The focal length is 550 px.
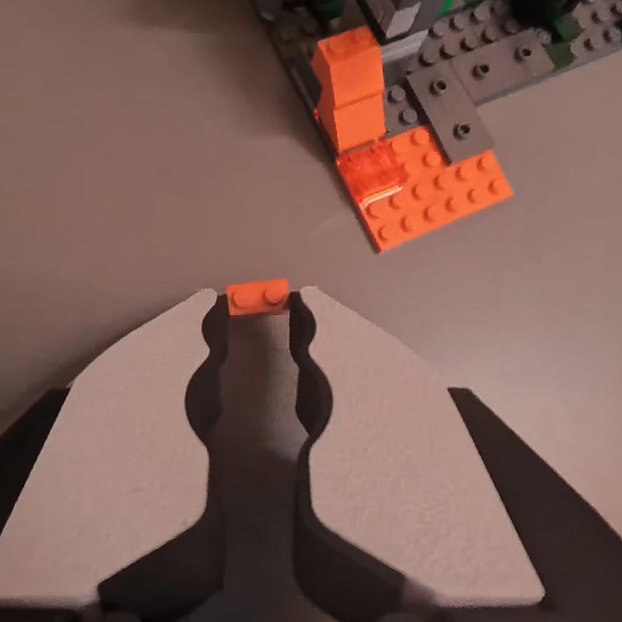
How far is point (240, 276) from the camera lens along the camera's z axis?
164 millimetres

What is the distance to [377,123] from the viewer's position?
0.17 m

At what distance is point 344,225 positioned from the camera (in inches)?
6.83

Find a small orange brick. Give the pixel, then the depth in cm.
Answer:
(257, 298), 14.0 cm

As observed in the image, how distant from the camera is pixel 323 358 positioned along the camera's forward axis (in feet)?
0.34

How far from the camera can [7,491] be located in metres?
0.07

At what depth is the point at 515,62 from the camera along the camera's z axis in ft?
0.63

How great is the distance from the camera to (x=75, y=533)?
66mm

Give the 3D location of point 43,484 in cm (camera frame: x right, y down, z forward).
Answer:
(-3.8, 2.5, 7.2)

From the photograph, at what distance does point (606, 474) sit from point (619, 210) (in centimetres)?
8.5

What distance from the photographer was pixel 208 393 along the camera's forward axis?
10.2 centimetres

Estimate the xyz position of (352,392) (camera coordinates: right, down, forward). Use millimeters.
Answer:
(6, 14, 94)
